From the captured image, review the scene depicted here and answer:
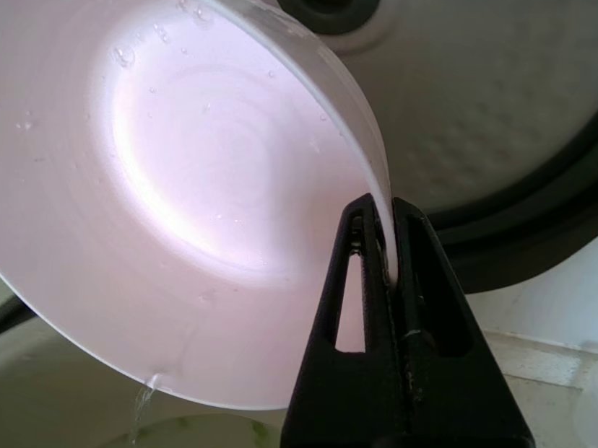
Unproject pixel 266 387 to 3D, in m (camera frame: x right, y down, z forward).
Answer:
(-0.011, 0.057, 0.163)

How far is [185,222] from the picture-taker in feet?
0.632

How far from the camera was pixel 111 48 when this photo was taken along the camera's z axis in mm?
159

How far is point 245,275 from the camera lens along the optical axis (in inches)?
7.57

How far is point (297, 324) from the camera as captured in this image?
0.577 feet

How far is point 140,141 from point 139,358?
0.262ft

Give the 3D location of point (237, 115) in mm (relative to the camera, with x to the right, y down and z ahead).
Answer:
(-21, -37, 163)

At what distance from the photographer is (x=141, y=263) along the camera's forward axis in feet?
0.623

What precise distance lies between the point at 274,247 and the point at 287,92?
0.202 feet

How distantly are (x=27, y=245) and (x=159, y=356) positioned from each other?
0.197 ft

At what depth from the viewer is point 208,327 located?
0.184m

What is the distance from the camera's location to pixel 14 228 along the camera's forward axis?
16.9 cm

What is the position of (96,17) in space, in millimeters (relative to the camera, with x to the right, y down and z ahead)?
(-61, -62, 147)

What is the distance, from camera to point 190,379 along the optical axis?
170 mm

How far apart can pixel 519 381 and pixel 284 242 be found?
0.357 m

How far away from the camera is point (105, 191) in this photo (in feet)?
0.610

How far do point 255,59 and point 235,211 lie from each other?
2.34 inches

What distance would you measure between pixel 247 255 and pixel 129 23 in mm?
91
